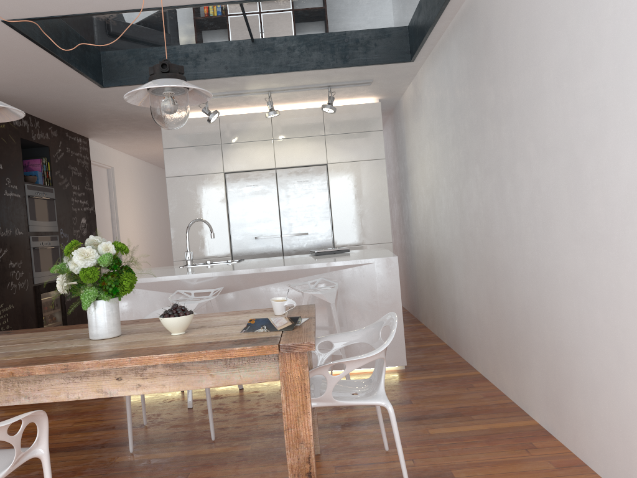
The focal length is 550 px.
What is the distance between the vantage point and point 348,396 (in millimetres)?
2450

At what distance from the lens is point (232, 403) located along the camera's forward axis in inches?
147

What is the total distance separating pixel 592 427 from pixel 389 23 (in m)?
3.56

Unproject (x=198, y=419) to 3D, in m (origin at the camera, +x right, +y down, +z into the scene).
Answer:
(-0.75, 1.13, 3.45)

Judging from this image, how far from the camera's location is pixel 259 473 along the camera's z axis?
2.60 m

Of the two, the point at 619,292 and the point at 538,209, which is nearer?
the point at 619,292

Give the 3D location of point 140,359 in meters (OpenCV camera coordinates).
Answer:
(-0.62, 0.42, 1.92)

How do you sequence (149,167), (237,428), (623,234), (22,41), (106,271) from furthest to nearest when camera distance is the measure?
(149,167), (22,41), (237,428), (106,271), (623,234)

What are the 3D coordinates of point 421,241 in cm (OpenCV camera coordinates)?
(106, 3, 570)

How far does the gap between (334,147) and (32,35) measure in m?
3.19

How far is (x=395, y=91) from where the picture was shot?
5.83 m

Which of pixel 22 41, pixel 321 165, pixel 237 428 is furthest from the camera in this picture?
pixel 321 165

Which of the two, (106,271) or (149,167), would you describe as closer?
(106,271)

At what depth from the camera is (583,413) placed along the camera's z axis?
7.86 feet

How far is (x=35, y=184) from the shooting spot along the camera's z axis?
216 inches

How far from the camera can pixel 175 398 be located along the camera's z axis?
397 centimetres

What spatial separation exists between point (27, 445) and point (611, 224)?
330 centimetres

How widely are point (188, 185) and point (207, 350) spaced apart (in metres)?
4.31

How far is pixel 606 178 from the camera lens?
2041 mm

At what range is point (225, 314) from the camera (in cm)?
278

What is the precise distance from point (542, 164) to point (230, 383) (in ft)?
5.70

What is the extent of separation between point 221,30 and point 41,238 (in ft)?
9.12

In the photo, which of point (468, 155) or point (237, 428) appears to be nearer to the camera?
point (237, 428)
